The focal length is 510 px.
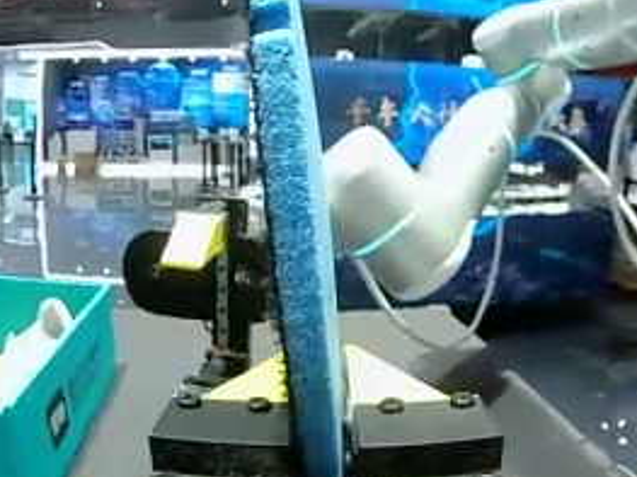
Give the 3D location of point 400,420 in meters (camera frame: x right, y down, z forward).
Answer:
(0.013, 0.031, 0.082)

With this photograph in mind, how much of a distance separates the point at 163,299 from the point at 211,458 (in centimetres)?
29.9

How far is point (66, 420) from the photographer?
0.497 meters

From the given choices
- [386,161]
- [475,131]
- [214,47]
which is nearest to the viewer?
[386,161]

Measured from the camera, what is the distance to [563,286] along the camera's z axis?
8.770 feet

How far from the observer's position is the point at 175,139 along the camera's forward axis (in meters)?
5.540

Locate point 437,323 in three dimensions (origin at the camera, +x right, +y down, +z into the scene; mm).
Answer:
(230, 171, 985)

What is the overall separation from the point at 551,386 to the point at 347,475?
225.7 cm

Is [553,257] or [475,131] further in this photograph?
[553,257]

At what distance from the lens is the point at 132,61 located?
18.116ft

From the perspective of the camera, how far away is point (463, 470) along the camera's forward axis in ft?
0.246

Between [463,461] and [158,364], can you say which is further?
[158,364]

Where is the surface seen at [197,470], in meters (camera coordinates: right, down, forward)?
(-0.020, 0.039, 0.078)

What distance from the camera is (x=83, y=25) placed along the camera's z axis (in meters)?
5.398

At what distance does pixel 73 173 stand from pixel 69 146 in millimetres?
324

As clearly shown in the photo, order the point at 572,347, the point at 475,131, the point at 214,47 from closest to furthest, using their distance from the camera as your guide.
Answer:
the point at 475,131, the point at 572,347, the point at 214,47

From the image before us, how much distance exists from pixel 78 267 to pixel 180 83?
2937 mm

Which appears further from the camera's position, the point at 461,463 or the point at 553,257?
the point at 553,257

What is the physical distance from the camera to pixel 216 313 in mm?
349

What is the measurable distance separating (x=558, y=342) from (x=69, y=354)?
8.167ft

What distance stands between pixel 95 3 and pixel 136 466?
20.523 feet

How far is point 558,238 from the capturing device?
2.596 metres

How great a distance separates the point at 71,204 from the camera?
4.961 metres
